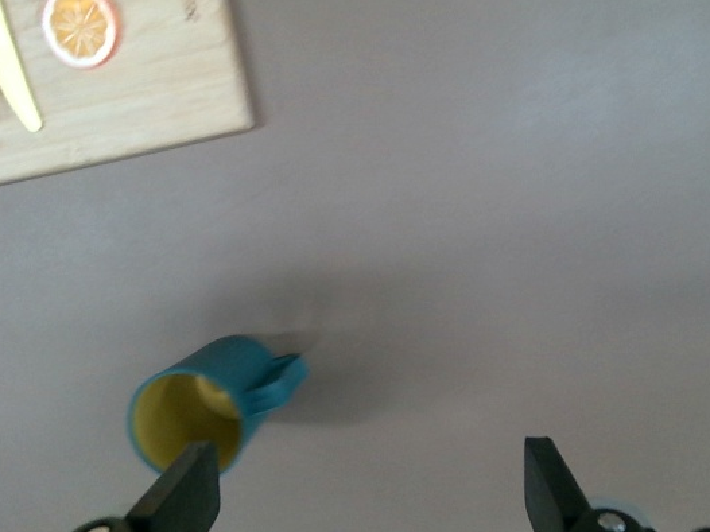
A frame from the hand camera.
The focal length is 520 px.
What's the approach-axis offset to the cup from the fingertips? A rough figure will do.
0.25 metres
Lateral offset, tool tip to the cup? A rough figure will do.
0.15 metres left
